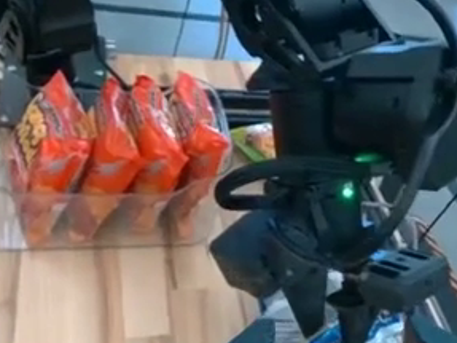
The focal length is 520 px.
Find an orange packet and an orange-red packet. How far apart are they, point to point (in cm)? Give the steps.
Orange packet: pixel (115, 163), depth ~ 48.9 cm
Orange-red packet: pixel (51, 141), depth ~ 49.5 cm
Offset in the image plane ~ 6.8 cm
Depth offset = 49.5 - 48.9 = 0.6 cm
Straight-line distance = sqrt(offset in the image plane**2 + depth offset**2) = sqrt(6.8**2 + 0.6**2) = 6.8 cm
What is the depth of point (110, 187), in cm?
50.1
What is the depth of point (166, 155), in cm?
50.0
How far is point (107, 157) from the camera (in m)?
0.49
